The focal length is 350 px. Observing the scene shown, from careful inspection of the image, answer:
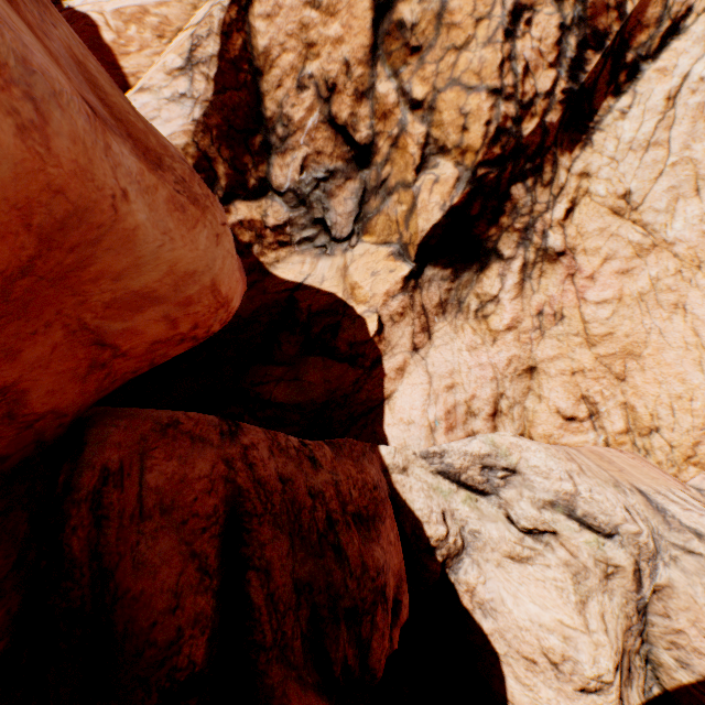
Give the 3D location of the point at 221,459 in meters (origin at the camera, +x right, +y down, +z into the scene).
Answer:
(-2.40, 1.98, 6.48)

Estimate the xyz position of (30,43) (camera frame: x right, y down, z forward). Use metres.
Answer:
(-2.28, -2.19, 2.50)

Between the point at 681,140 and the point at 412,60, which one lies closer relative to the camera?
the point at 412,60

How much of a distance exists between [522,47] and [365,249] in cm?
784

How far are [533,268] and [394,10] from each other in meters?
9.85

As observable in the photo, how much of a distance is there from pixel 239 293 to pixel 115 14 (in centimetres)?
1677

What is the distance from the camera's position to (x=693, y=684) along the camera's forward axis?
780 cm

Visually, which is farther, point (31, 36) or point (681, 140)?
point (681, 140)

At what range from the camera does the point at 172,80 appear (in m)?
12.8

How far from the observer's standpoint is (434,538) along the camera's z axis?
907 centimetres

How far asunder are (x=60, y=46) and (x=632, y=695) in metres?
14.8

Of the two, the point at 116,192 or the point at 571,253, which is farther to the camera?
the point at 571,253

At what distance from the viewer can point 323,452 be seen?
771 centimetres

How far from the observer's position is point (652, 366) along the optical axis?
12.5 meters

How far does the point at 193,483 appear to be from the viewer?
5758 millimetres

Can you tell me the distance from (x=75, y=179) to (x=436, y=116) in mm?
12261

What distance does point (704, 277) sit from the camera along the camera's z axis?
12.6 metres

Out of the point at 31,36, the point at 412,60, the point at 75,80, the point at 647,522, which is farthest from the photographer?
the point at 412,60

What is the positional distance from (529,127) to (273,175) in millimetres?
9854

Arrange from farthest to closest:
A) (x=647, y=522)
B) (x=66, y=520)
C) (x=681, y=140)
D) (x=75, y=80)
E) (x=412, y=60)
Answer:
(x=681, y=140) → (x=412, y=60) → (x=647, y=522) → (x=66, y=520) → (x=75, y=80)

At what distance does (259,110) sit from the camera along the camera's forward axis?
14406 mm

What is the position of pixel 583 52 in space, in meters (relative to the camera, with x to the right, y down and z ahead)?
(7.53, -9.79, 11.50)

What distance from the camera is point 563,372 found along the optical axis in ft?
41.4
